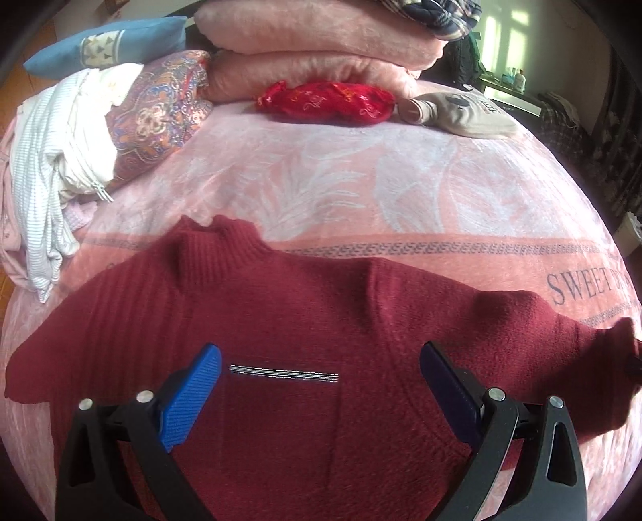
Operator: What's the range from the camera to the spot at pixel (332, 425) in mm? Digits only.
Robot: 147
Operator: Give me the range from the camera to the spot at pixel (190, 114). Report lengths in mm. Digits only.
Robot: 446
Operator: Estimate the camera's range to the spot at pixel (232, 367). Report lengths in mm. Digits only.
Robot: 173
Operator: Which of the spot at pixel (484, 112) or the spot at pixel (443, 360) is the shorter distance from the camera?
Robot: spot at pixel (443, 360)
Operator: What's the distance from my viewpoint to the spot at pixel (279, 421) in mm? Digits only.
Robot: 150
Operator: Distance from the spot at pixel (279, 421) to the spot at pixel (443, 360) in mm? Digits only.
Robot: 123
Operator: What distance separates the spot at pixel (220, 389) from the camera in mm? Digits only.
Robot: 164
Operator: How far would I have to move to get from the spot at pixel (232, 367) to the spot at pixel (220, 389) in a straight line in mm? Digits only.
Robot: 22
